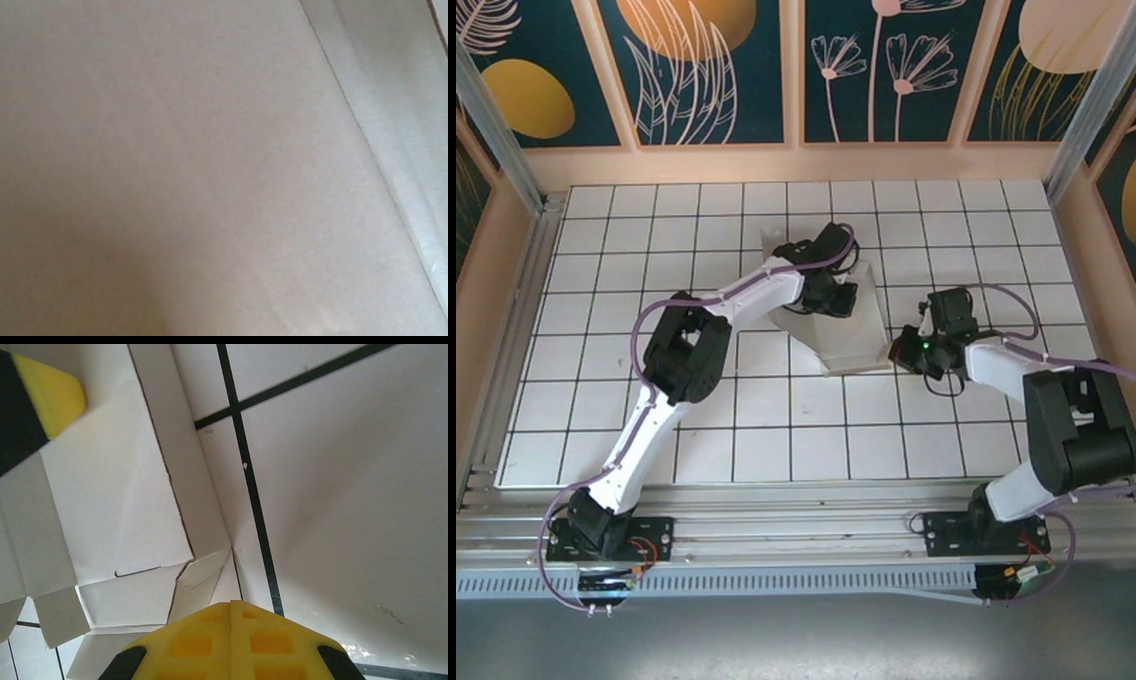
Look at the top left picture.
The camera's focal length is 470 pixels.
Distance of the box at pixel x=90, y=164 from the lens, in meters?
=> The depth of the box at pixel x=90, y=164 is 0.084 m.
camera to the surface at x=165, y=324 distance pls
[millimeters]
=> The depth of the surface at x=165, y=324 is 89 mm.
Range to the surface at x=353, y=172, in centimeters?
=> The distance between the lens and the surface at x=353, y=172 is 10.9 cm.
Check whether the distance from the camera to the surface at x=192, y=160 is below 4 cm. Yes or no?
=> No.
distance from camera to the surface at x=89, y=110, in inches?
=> Along the camera's viewing axis, the surface at x=89, y=110 is 3.3 in out.
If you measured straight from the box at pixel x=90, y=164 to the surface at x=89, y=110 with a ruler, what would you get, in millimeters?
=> The direct distance between the box at pixel x=90, y=164 and the surface at x=89, y=110 works out to 10 mm.
